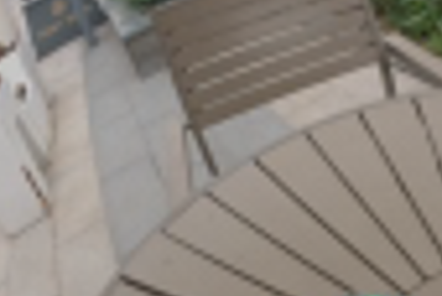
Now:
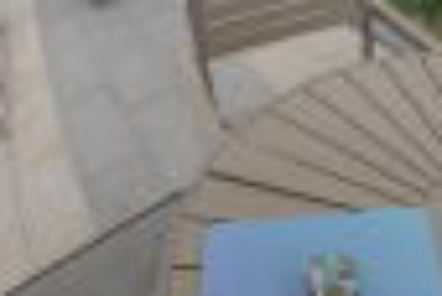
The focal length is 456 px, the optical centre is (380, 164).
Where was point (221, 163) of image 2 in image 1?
[135, 267]
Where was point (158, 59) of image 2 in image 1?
hidden
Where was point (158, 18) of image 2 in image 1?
hidden
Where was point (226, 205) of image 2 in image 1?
out of view
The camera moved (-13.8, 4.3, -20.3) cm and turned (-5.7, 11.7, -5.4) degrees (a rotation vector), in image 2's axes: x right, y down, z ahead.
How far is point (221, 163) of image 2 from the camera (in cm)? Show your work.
In image 1: (135, 267)
Lens distortion: too large to triangulate
Estimated depth ≈ 58.0 cm
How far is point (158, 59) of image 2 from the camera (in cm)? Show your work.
In image 1: hidden, so can't triangulate
Estimated depth ≈ 202.5 cm
